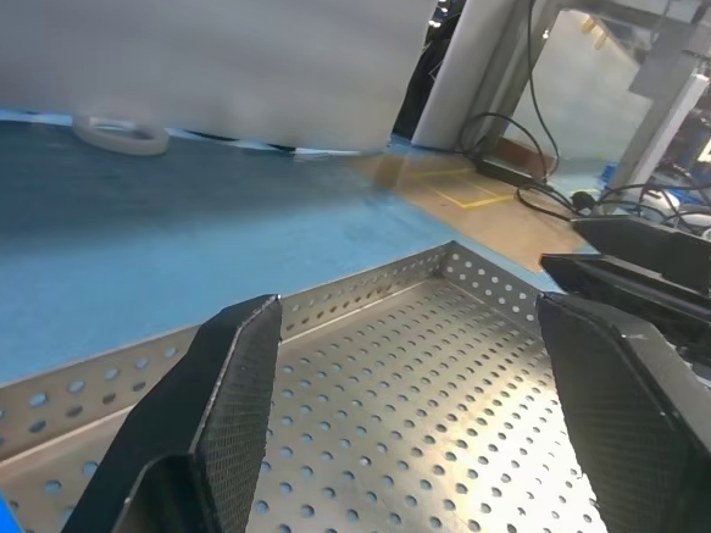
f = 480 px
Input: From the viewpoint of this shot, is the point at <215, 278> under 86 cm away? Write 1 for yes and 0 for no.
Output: 1
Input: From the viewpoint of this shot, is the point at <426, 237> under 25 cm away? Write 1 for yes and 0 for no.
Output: 0
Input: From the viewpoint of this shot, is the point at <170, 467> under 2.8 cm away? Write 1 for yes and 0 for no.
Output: 0
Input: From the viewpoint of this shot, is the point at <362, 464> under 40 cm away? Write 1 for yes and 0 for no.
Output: 1
